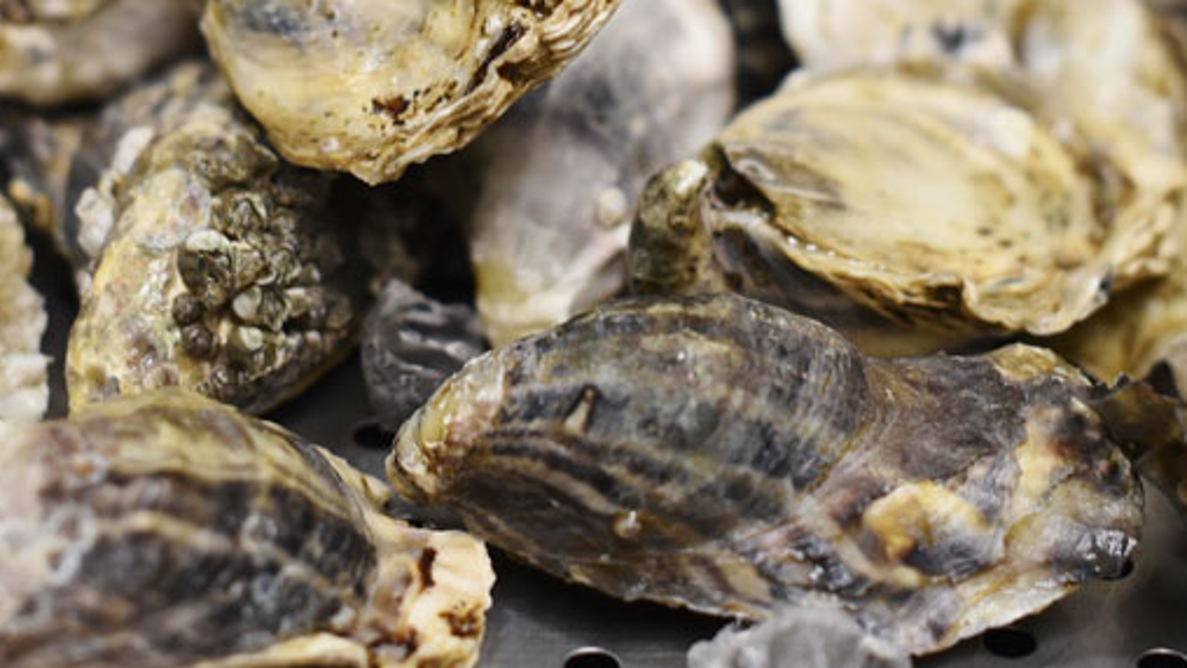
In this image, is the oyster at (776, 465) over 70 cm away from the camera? no
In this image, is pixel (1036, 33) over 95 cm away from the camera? no
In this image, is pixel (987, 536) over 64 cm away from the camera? no
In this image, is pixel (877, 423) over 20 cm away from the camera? yes
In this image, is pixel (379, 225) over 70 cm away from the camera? no
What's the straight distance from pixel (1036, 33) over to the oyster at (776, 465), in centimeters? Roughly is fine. 14 cm
